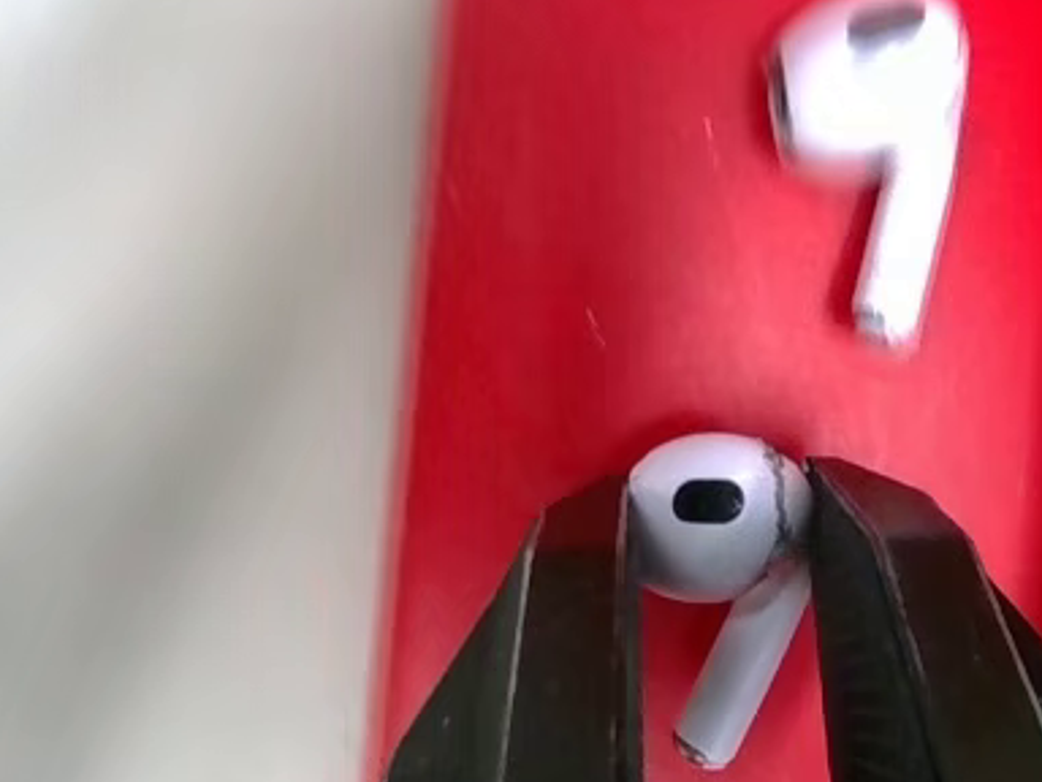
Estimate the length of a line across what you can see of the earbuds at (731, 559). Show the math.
Actual size ~ 2.6 cm
Edges: (706, 434), (761, 703)
Size in the image = sqrt((761 - 706)**2 + (703 - 434)**2) = 275 px
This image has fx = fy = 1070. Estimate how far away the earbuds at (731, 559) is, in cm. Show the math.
Depth = focal length * actual size / size in the image = 1070 * 2.6 / 275 = 10.1 cm
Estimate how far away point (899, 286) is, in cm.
10.5
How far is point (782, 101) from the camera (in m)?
0.104
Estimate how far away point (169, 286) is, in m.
0.108
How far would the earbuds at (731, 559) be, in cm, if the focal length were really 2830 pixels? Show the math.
Depth = focal length * actual size / size in the image = 2830 * 2.6 / 275 = 26.8 cm
